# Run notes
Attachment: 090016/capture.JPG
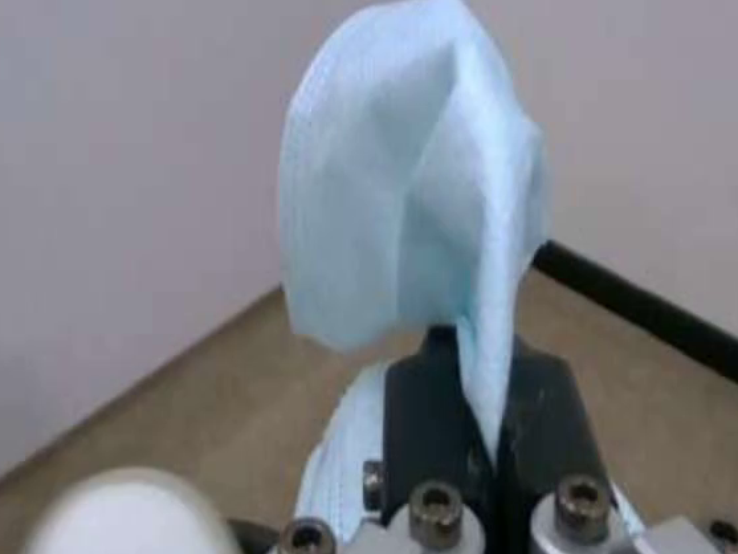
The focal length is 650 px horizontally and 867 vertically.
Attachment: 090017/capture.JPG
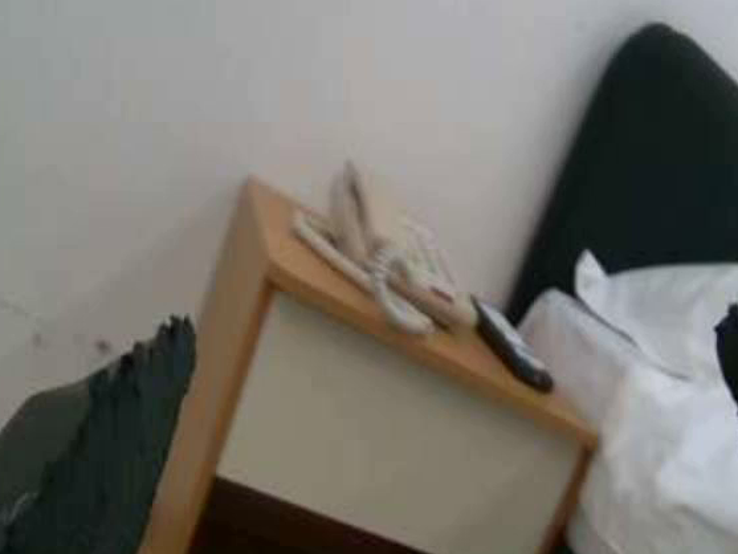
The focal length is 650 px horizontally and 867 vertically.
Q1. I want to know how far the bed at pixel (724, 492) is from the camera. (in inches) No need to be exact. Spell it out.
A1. Twenty-one inches

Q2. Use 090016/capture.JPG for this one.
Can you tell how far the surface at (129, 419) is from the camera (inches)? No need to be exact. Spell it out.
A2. Thirty-five inches

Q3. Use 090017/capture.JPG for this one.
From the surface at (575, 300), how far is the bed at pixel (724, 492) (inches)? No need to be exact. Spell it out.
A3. Seventeen inches

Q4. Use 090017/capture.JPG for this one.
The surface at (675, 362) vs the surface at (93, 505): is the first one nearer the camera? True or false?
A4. False

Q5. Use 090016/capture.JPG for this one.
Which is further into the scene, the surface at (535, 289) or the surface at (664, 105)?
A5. The surface at (535, 289)

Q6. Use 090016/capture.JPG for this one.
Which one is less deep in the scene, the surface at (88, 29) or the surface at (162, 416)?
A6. The surface at (88, 29)

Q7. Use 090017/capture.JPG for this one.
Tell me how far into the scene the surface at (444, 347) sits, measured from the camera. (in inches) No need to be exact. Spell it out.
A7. Twenty-five inches

